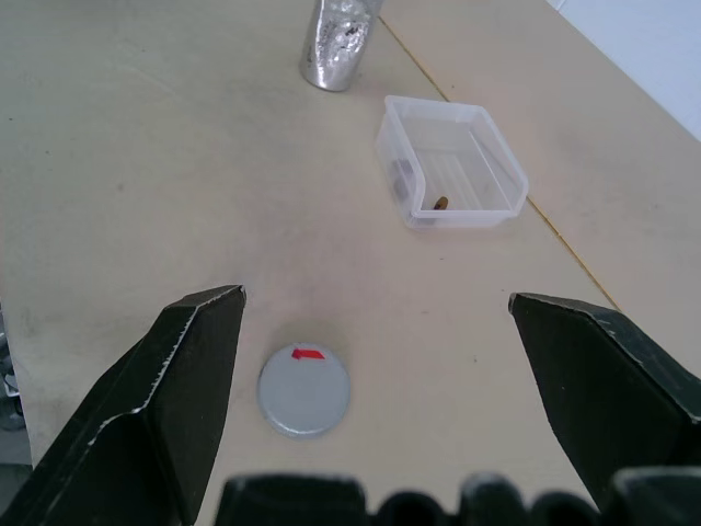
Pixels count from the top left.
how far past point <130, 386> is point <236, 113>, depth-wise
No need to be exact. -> 28 centimetres more distance.
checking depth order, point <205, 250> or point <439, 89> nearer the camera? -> Closer: point <205, 250>
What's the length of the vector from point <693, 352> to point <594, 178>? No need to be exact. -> They're about 20 centimetres apart.
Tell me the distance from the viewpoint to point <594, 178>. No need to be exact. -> Looks like 46 centimetres.
